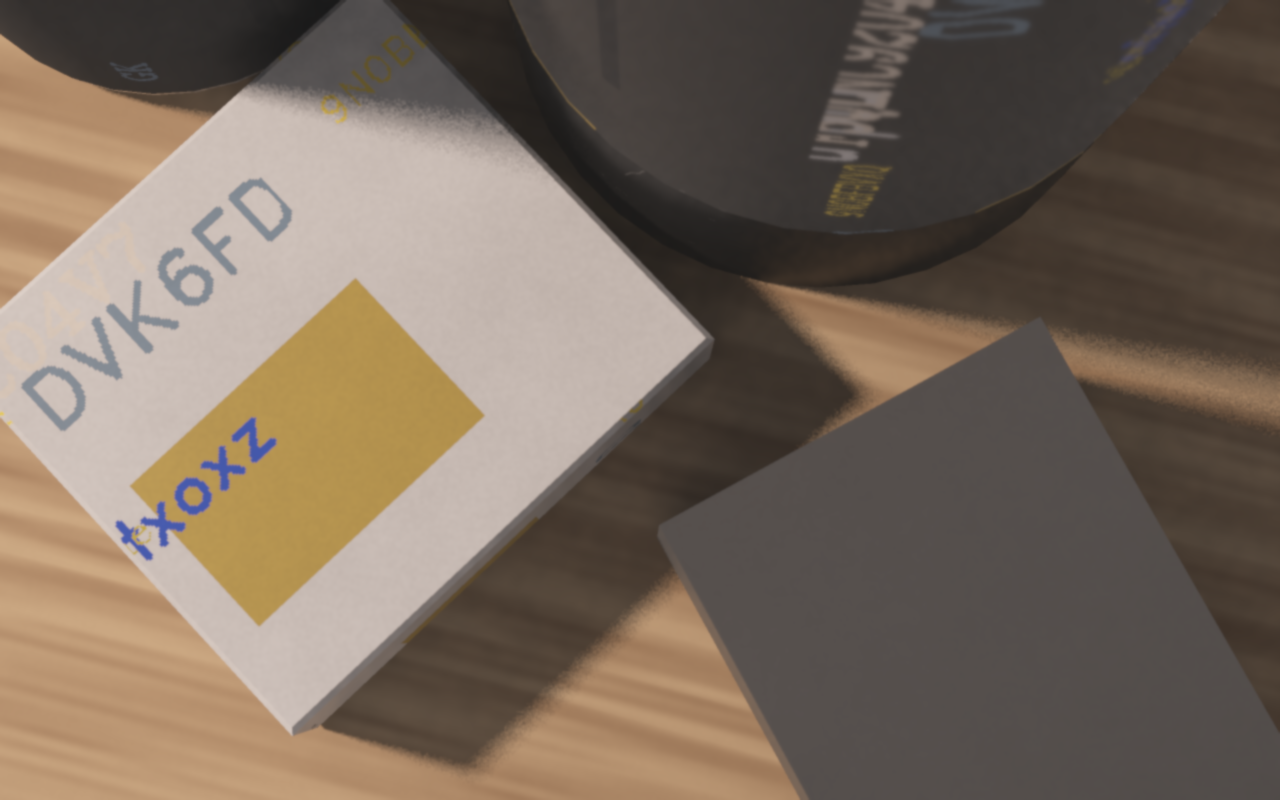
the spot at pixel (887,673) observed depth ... 9 inches
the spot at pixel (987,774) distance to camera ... 9 inches
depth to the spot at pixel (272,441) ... 10 inches
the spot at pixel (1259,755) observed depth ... 9 inches
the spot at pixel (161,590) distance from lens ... 10 inches
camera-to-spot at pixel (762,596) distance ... 9 inches
